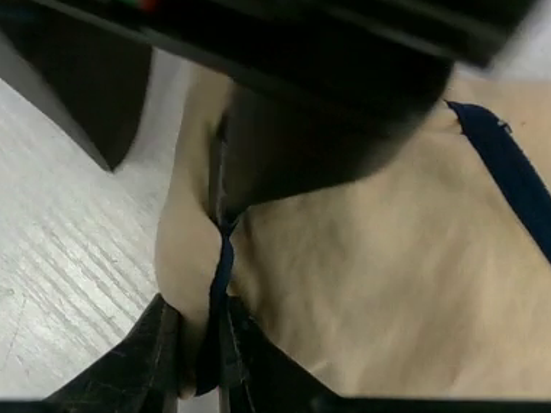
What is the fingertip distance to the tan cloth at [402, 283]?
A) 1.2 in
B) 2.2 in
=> B
